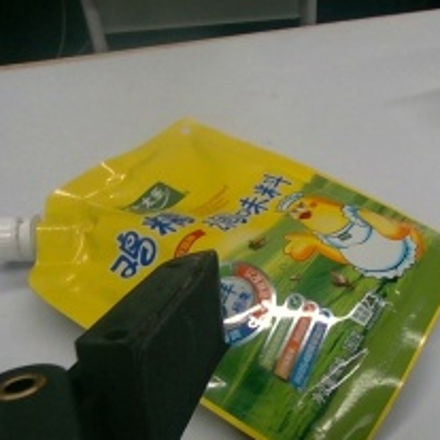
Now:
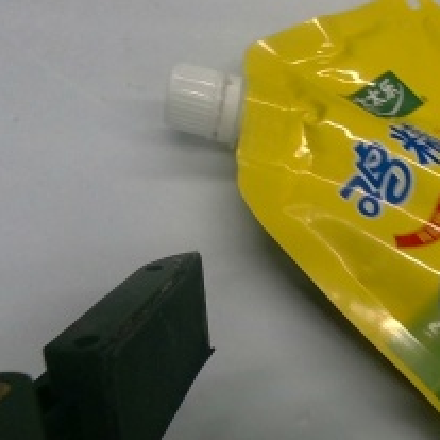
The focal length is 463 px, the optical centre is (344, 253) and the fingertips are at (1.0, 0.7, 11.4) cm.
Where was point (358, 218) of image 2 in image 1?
[120, 281]
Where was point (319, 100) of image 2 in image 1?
[94, 215]
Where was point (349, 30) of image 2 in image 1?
[131, 163]
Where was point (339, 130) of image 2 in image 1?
[106, 230]
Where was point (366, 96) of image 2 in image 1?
[141, 203]
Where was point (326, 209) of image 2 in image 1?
[98, 282]
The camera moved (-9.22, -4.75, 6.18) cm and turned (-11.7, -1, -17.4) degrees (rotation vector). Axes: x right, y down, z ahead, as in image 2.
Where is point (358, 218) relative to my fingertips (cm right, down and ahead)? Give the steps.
Same point in image 1: (120, 281)
Lens distortion: small
Without the rotation = (120, 281) rotated by (11.7, 1, 17.4) degrees = (141, 119)
Parallax in x = 141 − 358 = -217 px
Pixels from centre = 141 − 344 = -203 px
Depth = (focal length × move right − pixels from centre × move ahead) ÷ parallax = (463 × (-9.22) − (-203) × 6.18) ÷ (-217) = (-4268.86 − (-1254.54)) ÷ (-217) = -3014.32 ÷ (-217) = 13.9 cm
Right of the camera = (x − centre x) × depth ÷ focal length = (358 − 344) × 13.9 ÷ 463 = 0.4 cm
Down from the camera = (y − centre y) × depth ÷ focal length = (218 − 253) × 13.9 ÷ 463 = -1.1 cm
Offset = (right, down, depth) − fingertips = (0.4, -1.1, 13.9) − (1.0, 0.7, 11.4) = (-0.6, -1.8, 2.5) cm
Is that point where the fingertips would close? no
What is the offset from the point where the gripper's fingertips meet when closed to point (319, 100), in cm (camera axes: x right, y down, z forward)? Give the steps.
Same point in image 1: (94, 215)
Lens distortion: small
Without the rotation = (94, 215) rotated by (11.7, 1, 17.4) degrees = (129, 42)
Parallax in x = 129 − 319 = -190 px
Pixels from centre = 129 − 344 = -215 px
Depth = (focal length × move right − pixels from centre × move ahead) ÷ parallax = (463 × (-9.22) − (-215) × 6.18) ÷ (-190) = (-4268.86 − (-1328.7)) ÷ (-190) = -2940.16 ÷ (-190) = 15.5 cm
Right of the camera = (x − centre x) × depth ÷ focal length = (319 − 344) × 15.5 ÷ 463 = -0.8 cm
Down from the camera = (y − centre y) × depth ÷ focal length = (100 − 253) × 15.5 ÷ 463 = -5.1 cm
Offset = (right, down, depth) − fingertips = (-0.8, -5.1, 15.5) − (1.0, 0.7, 11.4) = (-1.8, -5.8, 4.1) cm
Is that point where the fingertips would close? no
